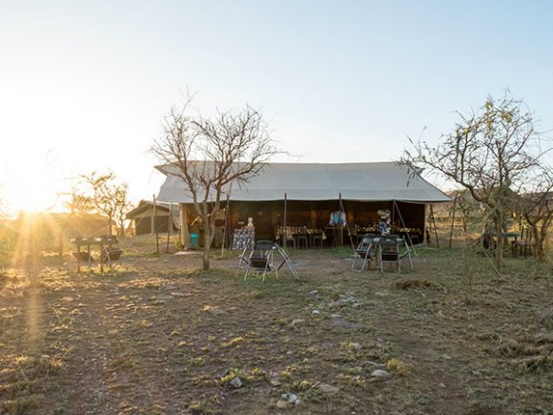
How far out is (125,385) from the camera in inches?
141

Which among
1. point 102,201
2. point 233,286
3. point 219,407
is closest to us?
point 219,407

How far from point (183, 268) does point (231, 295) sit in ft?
13.1

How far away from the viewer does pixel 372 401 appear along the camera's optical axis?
10.6 ft

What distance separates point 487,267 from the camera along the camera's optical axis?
952 cm

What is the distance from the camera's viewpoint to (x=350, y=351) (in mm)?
4243

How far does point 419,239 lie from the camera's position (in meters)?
17.5

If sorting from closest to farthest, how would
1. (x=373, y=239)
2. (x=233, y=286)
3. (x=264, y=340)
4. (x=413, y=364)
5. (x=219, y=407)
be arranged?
(x=219, y=407), (x=413, y=364), (x=264, y=340), (x=233, y=286), (x=373, y=239)

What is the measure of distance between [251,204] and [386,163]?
20.2 ft

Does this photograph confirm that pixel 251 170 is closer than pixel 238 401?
No

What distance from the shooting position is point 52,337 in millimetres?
4915

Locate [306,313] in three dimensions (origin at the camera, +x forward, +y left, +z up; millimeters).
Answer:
(5822, -404, -1399)

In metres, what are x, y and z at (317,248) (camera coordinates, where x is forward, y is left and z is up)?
(16.05, -1.50, -1.50)

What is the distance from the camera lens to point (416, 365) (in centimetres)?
391

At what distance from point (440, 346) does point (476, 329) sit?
0.82 meters

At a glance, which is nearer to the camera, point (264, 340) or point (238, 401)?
point (238, 401)

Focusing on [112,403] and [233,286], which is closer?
[112,403]

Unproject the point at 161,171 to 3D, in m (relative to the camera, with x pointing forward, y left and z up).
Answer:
(13.06, 3.32, 1.05)

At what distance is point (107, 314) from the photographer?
236 inches

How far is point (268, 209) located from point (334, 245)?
309cm

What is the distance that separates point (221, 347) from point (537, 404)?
2.80 meters

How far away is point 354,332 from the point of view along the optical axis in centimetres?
492

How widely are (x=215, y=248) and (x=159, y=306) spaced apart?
32.6ft
